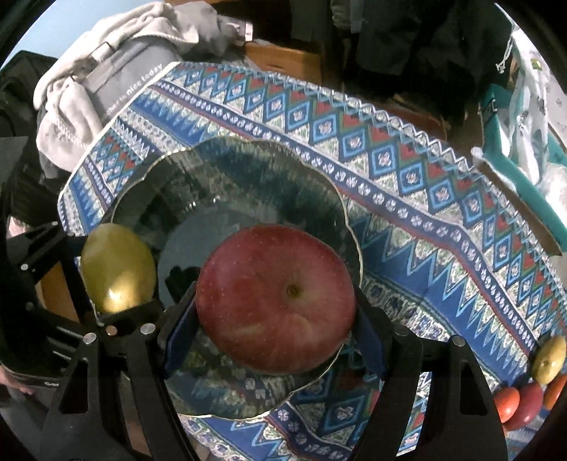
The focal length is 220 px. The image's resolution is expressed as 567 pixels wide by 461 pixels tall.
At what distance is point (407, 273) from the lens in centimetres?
14.9

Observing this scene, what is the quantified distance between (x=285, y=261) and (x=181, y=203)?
19.7 centimetres

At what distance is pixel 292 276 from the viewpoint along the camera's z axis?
0.260 feet

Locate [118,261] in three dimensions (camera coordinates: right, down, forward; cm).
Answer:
(-10.4, 2.1, 11.8)

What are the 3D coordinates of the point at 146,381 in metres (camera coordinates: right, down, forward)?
(-0.038, 0.045, 0.045)

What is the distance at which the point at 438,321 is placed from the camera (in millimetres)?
124

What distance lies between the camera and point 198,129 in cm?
26.9

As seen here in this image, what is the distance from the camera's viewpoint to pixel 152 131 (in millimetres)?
289

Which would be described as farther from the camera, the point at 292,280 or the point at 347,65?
the point at 347,65

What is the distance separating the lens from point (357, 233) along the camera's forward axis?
0.599ft

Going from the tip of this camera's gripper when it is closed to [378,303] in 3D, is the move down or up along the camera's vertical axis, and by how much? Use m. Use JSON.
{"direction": "down", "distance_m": 0.021}

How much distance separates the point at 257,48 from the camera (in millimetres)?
579

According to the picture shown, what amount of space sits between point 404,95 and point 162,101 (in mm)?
664

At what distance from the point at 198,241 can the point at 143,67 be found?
0.421m

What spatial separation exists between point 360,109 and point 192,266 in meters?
0.249

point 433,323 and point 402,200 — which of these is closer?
point 433,323

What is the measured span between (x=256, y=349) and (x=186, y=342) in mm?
32

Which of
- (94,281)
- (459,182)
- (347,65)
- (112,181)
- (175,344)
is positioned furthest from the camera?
(347,65)

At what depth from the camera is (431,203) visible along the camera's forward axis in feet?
0.544

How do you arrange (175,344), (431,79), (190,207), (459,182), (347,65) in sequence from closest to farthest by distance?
(175,344) < (459,182) < (190,207) < (431,79) < (347,65)

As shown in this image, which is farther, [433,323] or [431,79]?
[431,79]

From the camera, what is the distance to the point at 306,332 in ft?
0.236

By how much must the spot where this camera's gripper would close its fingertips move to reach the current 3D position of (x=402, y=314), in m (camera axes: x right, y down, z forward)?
(0.095, 0.027, 0.005)

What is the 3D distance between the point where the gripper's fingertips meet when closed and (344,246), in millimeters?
53

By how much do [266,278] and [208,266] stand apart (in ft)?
0.093

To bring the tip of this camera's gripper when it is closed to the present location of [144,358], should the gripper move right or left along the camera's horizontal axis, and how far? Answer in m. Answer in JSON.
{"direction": "left", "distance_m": 0.045}

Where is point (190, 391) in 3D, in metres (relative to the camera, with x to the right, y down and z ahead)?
(-0.079, 0.152, 0.152)
